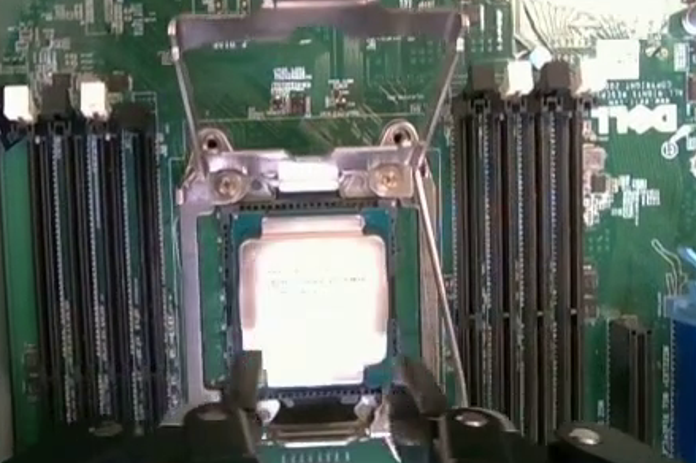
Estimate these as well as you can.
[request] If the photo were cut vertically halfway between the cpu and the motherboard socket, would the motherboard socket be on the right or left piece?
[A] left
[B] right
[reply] [A] left
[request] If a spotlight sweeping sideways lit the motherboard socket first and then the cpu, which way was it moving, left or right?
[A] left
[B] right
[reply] [B] right
